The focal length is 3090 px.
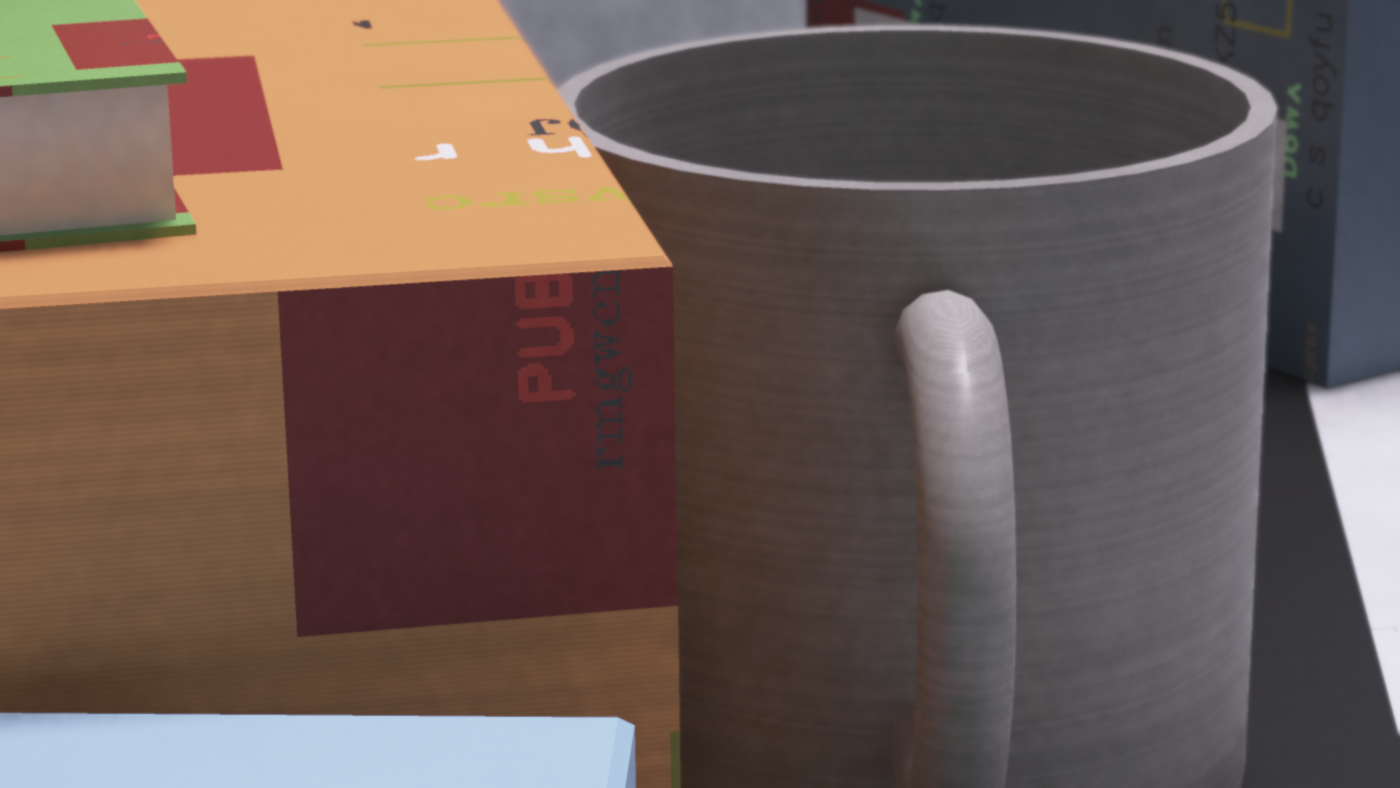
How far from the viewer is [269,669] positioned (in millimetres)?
275

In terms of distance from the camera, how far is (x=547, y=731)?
0.260m

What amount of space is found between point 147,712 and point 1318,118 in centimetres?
29.7

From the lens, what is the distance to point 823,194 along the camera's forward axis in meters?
0.329

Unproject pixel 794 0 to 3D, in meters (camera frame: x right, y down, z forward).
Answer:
(0.108, -0.449, 3.529)

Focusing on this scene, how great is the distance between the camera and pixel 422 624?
0.905ft

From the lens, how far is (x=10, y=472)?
26.4cm

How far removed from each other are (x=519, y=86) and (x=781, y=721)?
0.254 ft

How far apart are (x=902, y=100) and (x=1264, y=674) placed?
0.299 feet

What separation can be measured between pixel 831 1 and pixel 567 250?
1.189 ft

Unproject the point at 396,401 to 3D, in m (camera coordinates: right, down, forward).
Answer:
(-0.026, 0.001, 0.269)

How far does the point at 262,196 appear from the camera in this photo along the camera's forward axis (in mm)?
291

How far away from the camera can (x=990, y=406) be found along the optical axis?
0.307m

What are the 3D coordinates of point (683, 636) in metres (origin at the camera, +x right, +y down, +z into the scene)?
(-0.002, 0.028, 0.354)

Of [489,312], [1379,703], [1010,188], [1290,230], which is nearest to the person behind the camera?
[489,312]

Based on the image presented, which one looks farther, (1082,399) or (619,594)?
(1082,399)

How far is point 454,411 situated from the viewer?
27.0cm

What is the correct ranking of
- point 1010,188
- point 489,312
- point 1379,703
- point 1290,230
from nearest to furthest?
point 489,312
point 1010,188
point 1379,703
point 1290,230

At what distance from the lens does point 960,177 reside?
1.346 ft

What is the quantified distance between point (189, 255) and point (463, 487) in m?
0.032
